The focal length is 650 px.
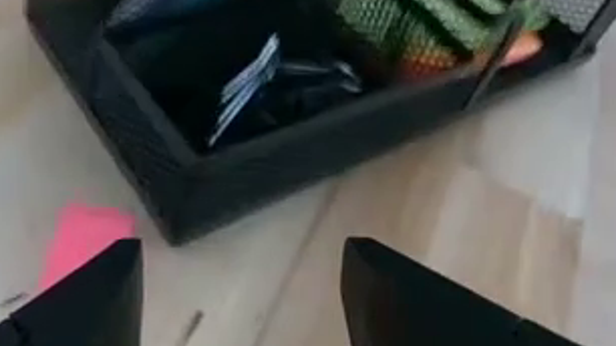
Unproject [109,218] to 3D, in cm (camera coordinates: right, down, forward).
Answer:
(-5.6, 1.3, 17.9)

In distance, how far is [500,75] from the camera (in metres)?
0.267

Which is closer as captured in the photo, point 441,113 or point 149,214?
point 149,214

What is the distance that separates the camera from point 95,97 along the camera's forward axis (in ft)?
0.616

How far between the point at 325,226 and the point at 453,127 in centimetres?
7.5

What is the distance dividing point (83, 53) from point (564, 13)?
20.5cm

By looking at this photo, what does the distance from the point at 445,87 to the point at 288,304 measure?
8.6 centimetres

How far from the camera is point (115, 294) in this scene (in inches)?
3.17

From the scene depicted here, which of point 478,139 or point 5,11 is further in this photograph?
point 478,139

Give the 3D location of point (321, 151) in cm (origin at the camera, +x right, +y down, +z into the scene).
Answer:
(0.3, -0.6, 19.5)

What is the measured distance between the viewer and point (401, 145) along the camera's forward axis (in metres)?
0.236

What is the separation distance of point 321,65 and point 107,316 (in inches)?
6.68

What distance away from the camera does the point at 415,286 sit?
0.290ft

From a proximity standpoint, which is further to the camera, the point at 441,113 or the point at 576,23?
the point at 576,23

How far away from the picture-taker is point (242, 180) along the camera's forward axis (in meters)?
0.179

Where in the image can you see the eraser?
(79, 242)

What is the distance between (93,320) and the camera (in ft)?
0.237

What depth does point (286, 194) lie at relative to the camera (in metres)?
0.204
